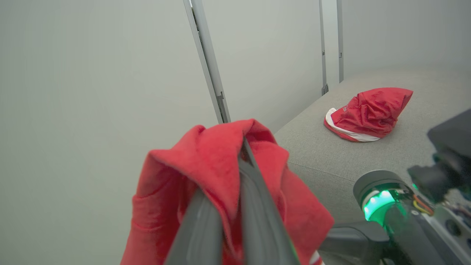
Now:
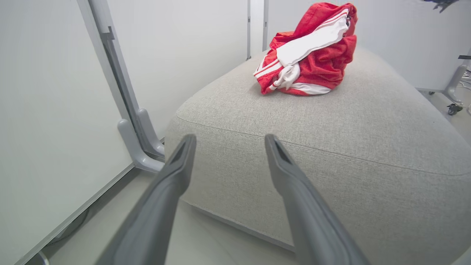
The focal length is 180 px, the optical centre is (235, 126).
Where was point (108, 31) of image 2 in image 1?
[220, 94]
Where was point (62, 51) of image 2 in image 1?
[199, 111]
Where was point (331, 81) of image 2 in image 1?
[380, 133]
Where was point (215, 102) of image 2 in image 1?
[289, 144]
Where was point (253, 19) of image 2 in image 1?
[328, 52]
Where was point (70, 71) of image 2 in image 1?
[202, 122]
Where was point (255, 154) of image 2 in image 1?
[315, 182]
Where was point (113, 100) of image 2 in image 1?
hidden
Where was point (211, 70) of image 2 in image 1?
[288, 105]
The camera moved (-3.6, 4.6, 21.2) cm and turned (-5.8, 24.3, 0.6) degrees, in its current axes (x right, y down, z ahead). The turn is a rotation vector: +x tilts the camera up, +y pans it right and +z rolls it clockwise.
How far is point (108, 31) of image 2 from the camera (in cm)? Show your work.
In image 1: (220, 94)
Lens distortion: too large to triangulate
Depth ≈ 49.1 cm
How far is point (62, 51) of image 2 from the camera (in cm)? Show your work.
In image 1: (199, 111)
Lens distortion: too large to triangulate
Depth ≈ 40.1 cm
